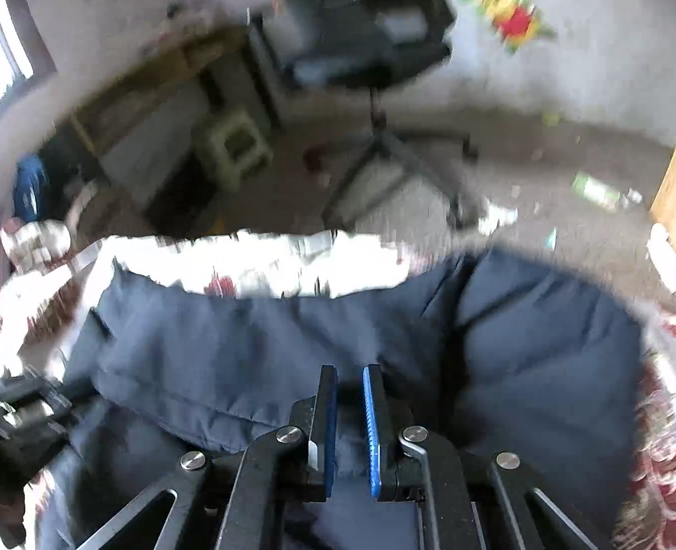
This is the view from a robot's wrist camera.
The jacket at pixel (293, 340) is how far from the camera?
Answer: It's 17 centimetres away.
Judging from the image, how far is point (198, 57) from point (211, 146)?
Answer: ~41 centimetres
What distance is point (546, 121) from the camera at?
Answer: Approximately 112 centimetres.
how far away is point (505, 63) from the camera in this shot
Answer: Around 105 centimetres.
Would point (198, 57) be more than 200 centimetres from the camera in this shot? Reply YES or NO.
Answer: NO.
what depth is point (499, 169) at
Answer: It's 97 centimetres away.
